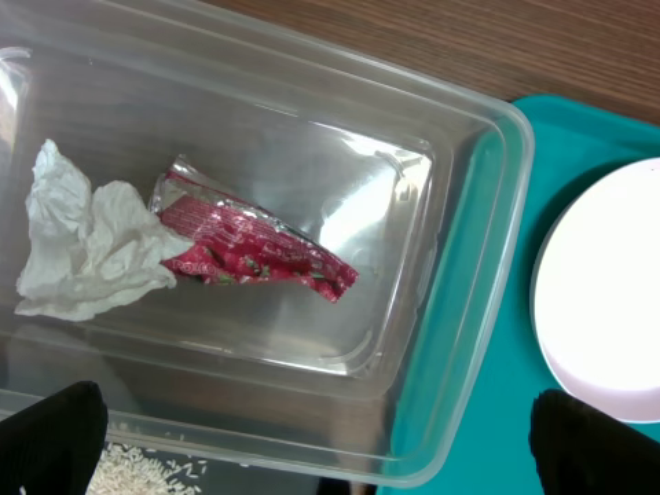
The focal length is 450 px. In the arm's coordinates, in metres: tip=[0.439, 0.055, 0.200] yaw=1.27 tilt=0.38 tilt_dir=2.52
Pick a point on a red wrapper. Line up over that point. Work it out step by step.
Red wrapper: at (250, 249)
Spot straight below the gripper: (281, 279)
Gap right in the image ≈ -0.018 m
Gap up in the image ≈ 0.017 m
Image right, in the arm's axes = (cos(yaw), sin(yaw)) = (cos(1.27), sin(1.27)) = (0.296, 0.955)
Image up, in the arm's axes = (-sin(yaw), cos(yaw)) = (-0.955, 0.296)
Move = gap right × image right + gap up × image up = -0.018 × (0.296, 0.955) + 0.017 × (-0.955, 0.296) = (-0.022, -0.012) m
New position = tip + move = (0.439, 0.055) + (-0.022, -0.012) = (0.417, 0.043) m
Distance to move = √((-0.022)² + (-0.012)²) = 0.025 m
Lined up to begin with (within 0.02 m)? 0.025 ≥ 0.02, so no
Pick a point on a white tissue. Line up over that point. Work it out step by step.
White tissue: at (103, 242)
Spot straight below the gripper: (281, 279)
Gap right in the image ≈ -0.096 m
Gap up in the image ≈ 0.023 m
Image right, in the arm's axes = (cos(yaw), sin(yaw)) = (cos(1.27), sin(1.27)) = (0.296, 0.955)
Image up, in the arm's axes = (-sin(yaw), cos(yaw)) = (-0.955, 0.296)
Move = gap right × image right + gap up × image up = -0.096 × (0.296, 0.955) + 0.023 × (-0.955, 0.296) = (-0.050, -0.085) m
New position = tip + move = (0.439, 0.055) + (-0.050, -0.085) = (0.389, -0.030) m
Distance to move = √((-0.050)² + (-0.085)²) = 0.099 m
Lined up to begin with (within 0.02 m)? 0.099 ≥ 0.02, so no
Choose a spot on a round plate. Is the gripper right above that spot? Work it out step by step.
Round plate: at (644, 297)
Spot straight below the gripper: (281, 279)
Gap right in the image ≈ 0.263 m
Gap up in the image ≈ -0.020 m
Image right, in the arm's axes = (cos(yaw), sin(yaw)) = (cos(1.27), sin(1.27)) = (0.296, 0.955)
Image up, in the arm's axes = (-sin(yaw), cos(yaw)) = (-0.955, 0.296)
Move = gap right × image right + gap up × image up = 0.263 × (0.296, 0.955) + (-0.020) × (-0.955, 0.296) = (0.097, 0.245) m
New position = tip + move = (0.439, 0.055) + (0.097, 0.245) = (0.536, 0.300) m
Distance to move = √(0.097² + 0.245²) = 0.264 m
Lined up (within 0.02 m)? 0.264 ≥ 0.02, so no
